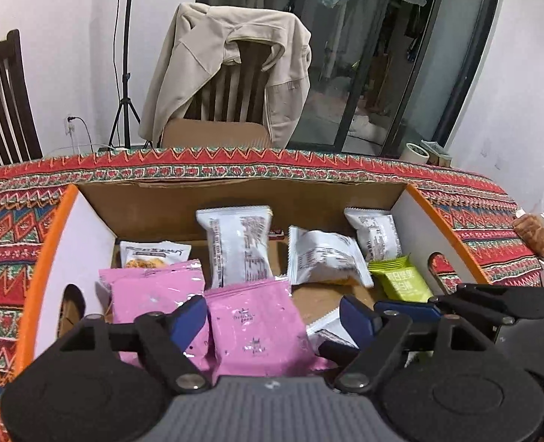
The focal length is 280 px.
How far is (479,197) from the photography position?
476 mm

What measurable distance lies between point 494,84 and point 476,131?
1.632ft

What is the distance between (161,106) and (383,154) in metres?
1.942

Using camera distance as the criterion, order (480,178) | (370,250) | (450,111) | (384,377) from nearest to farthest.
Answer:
1. (384,377)
2. (370,250)
3. (480,178)
4. (450,111)

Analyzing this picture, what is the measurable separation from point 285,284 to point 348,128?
199.3 centimetres

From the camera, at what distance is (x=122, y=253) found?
20.2 cm

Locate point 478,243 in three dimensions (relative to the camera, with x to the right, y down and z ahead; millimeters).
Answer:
(319, 32, 346)

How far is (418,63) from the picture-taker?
1.696 m

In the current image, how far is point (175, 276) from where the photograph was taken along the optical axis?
18.2 cm

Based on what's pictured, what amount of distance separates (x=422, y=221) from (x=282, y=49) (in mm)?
839

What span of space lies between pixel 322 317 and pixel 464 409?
172 mm

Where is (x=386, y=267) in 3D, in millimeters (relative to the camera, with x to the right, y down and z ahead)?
(106, 42, 240)

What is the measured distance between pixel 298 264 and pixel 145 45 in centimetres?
145.2

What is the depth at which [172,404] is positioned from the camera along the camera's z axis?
0.048 m

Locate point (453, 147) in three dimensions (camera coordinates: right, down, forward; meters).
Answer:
(1.705, -0.709, 2.179)

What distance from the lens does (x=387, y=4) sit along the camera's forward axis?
4.327ft

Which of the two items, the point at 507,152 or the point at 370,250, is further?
the point at 507,152

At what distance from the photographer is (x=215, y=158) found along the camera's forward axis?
0.368 m

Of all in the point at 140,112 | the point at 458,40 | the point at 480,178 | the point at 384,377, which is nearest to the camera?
the point at 384,377

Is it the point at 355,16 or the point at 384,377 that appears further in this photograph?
the point at 355,16

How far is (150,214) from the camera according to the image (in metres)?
0.221

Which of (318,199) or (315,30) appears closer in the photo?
(318,199)

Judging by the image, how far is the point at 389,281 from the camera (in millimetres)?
228
